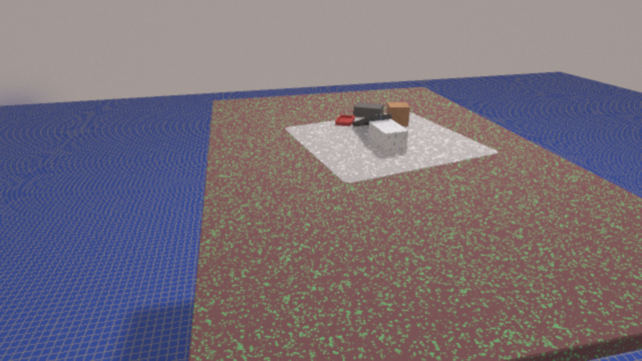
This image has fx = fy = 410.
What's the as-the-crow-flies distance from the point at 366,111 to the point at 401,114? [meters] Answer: 0.131
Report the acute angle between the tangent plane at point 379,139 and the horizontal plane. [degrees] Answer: 90
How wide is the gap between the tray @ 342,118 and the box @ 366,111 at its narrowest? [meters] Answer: 0.029
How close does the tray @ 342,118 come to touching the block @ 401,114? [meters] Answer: 0.096
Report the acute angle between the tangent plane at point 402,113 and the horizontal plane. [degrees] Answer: 90
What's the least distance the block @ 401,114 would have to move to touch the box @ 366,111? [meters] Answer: 0.026
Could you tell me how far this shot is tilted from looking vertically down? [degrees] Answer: 65
